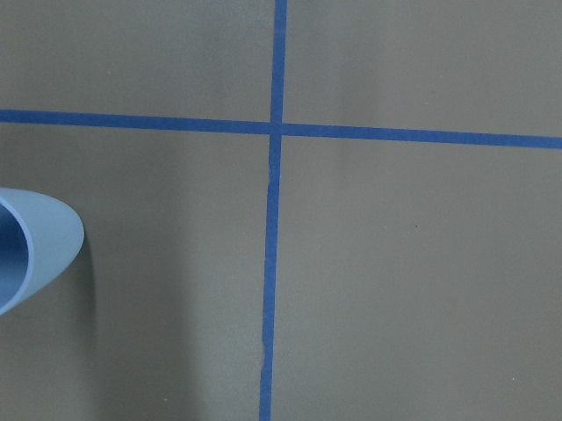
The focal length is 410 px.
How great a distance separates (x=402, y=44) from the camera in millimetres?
342

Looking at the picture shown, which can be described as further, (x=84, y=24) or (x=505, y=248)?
(x=505, y=248)

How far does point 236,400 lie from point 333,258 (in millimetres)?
150

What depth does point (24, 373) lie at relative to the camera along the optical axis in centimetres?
33.5

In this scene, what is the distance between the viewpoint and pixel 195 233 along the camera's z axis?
0.339 metres

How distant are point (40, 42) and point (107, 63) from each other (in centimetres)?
5.3

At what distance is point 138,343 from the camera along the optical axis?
1.121 feet

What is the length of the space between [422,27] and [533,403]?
14.09 inches

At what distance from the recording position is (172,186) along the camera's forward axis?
334 mm

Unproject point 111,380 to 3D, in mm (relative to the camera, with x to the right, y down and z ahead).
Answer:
(-143, 145, 342)

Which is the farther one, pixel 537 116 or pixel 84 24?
pixel 537 116

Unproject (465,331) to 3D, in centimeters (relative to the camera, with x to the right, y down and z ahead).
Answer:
(16.7, 11.1, 36.7)

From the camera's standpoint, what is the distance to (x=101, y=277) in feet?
1.099

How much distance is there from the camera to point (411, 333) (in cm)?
36.2

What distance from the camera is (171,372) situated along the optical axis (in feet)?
1.135

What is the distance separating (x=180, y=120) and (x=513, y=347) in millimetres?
360

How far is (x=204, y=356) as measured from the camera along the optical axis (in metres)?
0.347

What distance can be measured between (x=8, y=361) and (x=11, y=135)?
0.609 feet

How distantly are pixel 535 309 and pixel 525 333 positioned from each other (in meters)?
0.024

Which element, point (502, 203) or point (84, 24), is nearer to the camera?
point (84, 24)

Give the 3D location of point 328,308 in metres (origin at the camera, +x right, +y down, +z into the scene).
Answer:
(0.042, 0.087, 0.354)
